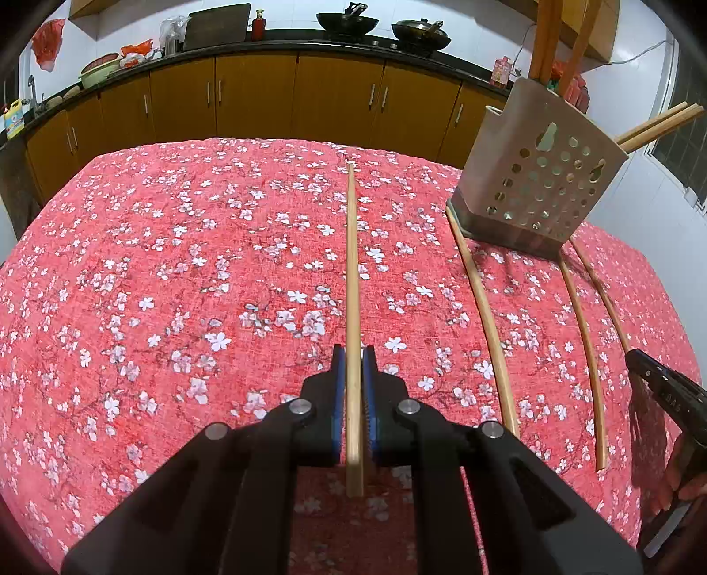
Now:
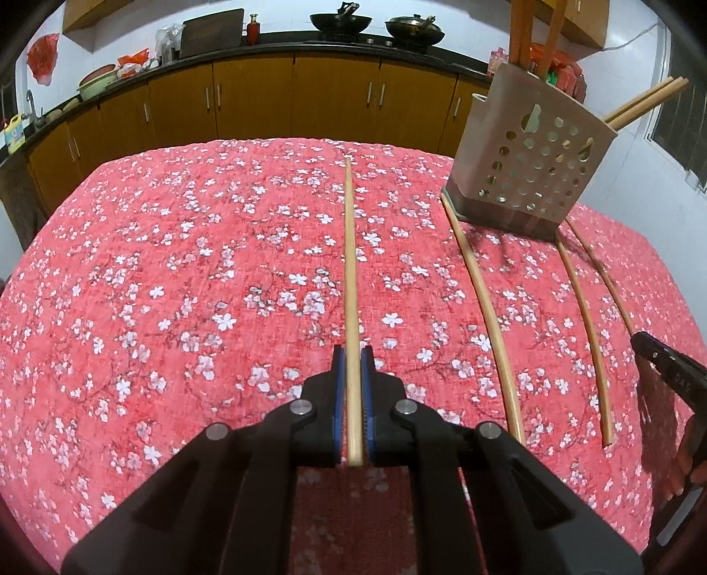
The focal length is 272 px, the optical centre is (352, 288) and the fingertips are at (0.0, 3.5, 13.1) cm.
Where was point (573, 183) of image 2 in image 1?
[581, 204]
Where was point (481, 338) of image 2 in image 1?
[484, 364]
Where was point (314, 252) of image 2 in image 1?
[314, 267]
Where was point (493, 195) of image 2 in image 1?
[500, 212]
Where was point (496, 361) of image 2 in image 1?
[498, 388]
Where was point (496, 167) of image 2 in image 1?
[506, 184]
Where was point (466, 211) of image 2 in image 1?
[472, 227]
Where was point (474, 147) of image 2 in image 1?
[484, 161]
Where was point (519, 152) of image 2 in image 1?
[531, 170]
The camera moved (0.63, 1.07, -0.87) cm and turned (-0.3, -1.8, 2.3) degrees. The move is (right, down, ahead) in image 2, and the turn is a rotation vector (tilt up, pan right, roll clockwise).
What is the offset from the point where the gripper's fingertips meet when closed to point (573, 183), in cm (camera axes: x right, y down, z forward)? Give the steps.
In image 1: (581, 204)
Lens distortion: too large to triangulate
Estimated depth ≈ 17.4 cm
Right of the camera ≈ 20.4 cm
Down from the camera ≈ -9.7 cm
Offset = (right, down, depth) − fingertips = (20.4, -9.7, 17.4) − (0.0, 3.5, 13.1) = (20.4, -13.2, 4.3) cm
Between the fingers? no
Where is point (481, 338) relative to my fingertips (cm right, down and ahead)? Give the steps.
In image 1: (484, 364)
Lens distortion: too large to triangulate
Estimated depth ≈ 14.6 cm
Right of the camera ≈ 7.6 cm
Down from the camera ≈ 2.9 cm
Offset = (right, down, depth) − fingertips = (7.6, 2.9, 14.6) − (0.0, 3.5, 13.1) = (7.6, -0.6, 1.5) cm
Between the fingers? no
